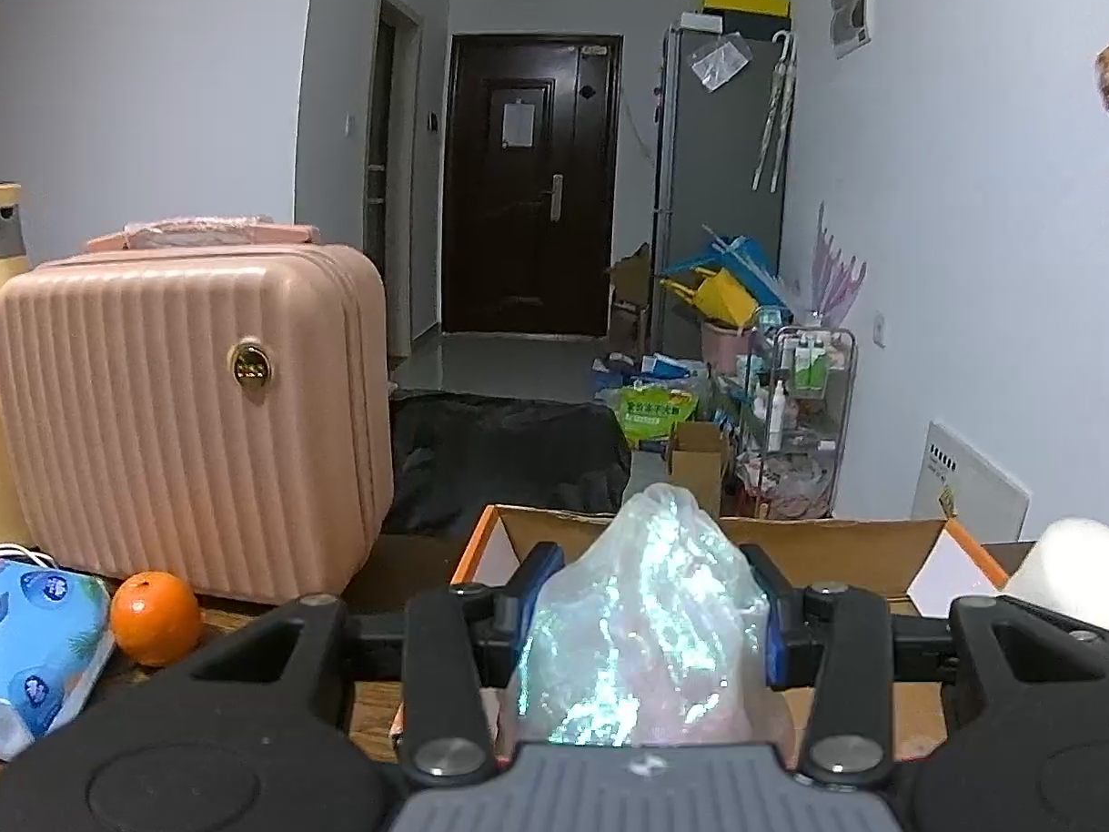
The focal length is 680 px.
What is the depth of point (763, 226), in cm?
292.0
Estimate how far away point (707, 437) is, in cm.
233.2
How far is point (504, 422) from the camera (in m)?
1.219
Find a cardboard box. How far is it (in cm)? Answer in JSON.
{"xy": [697, 451], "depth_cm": 220.8}
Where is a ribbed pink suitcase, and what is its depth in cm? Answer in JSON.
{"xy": [196, 410], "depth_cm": 34.5}
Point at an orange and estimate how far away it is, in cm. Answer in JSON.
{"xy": [156, 624], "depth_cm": 30.9}
